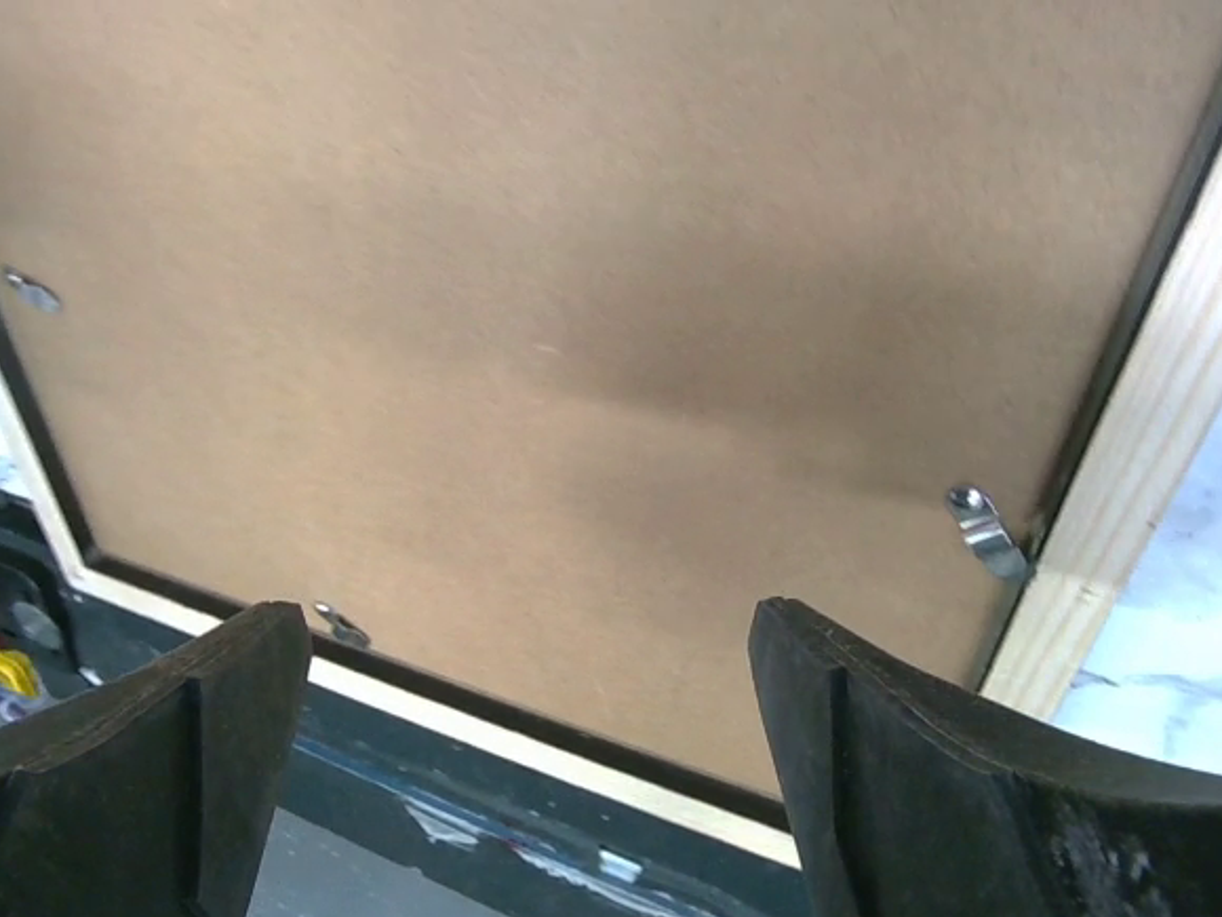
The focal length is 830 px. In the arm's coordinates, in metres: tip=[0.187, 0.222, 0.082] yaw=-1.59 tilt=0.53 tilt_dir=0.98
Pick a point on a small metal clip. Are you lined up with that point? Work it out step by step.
Small metal clip: at (984, 532)
Where the gripper would land: (663, 444)
Error right in the picture ≈ 0.074 m
Error up in the picture ≈ -0.004 m
Picture right, in the arm's axes = (cos(yaw), sin(yaw)) = (cos(-1.59), sin(-1.59)) = (-0.019, -1.000)
Picture up, in the arm's axes = (-sin(yaw), cos(yaw)) = (1.000, -0.019)
Move = error right × picture right + error up × picture up = 0.074 × (-0.019, -1.000) + (-0.004) × (1.000, -0.019) = (-0.005, -0.074) m
Goal = tip + move = (0.187, 0.222) + (-0.005, -0.074) = (0.182, 0.148) m
Length of the move = √((-0.005)² + (-0.074)²) = 0.074 m
Lined up (within 0.02 m)? 0.074 ≥ 0.02, so no
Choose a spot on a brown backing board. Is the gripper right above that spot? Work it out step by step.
Brown backing board: at (540, 336)
Where the gripper would land: (663, 444)
Error right in the picture ≈ -0.032 m
Error up in the picture ≈ 0.022 m
Picture right, in the arm's axes = (cos(yaw), sin(yaw)) = (cos(-1.59), sin(-1.59)) = (-0.019, -1.000)
Picture up, in the arm's axes = (-sin(yaw), cos(yaw)) = (1.000, -0.019)
Move = error right × picture right + error up × picture up = -0.032 × (-0.019, -1.000) + 0.022 × (1.000, -0.019) = (0.023, 0.032) m
Goal = tip + move = (0.187, 0.222) + (0.023, 0.032) = (0.210, 0.254) m
Length of the move = √(0.023² + 0.032²) = 0.039 m
Lined up (within 0.02 m)? 0.039 ≥ 0.02, so no
